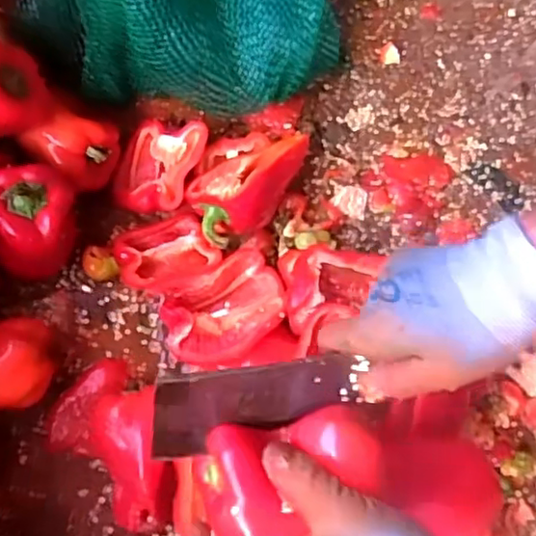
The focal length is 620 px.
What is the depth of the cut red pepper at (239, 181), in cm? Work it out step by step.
Edge pixels: (289, 131), (222, 247)
True span ≈ 12.4 cm
Apparent span = √((289 - 222)² + (247 - 131)²) = 134 px
Depth = focal length × true span / apparent span = 620 × 12.4 / 134 = 57.4 cm
